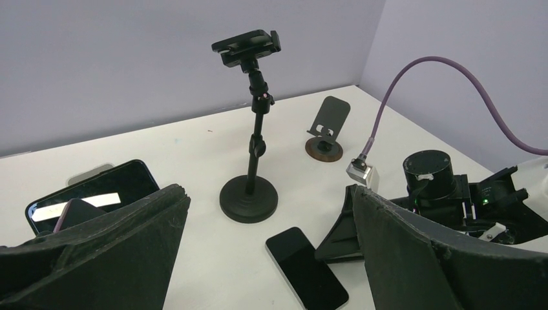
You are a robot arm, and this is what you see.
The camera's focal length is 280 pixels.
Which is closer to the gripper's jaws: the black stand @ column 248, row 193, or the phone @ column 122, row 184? The phone is nearest.
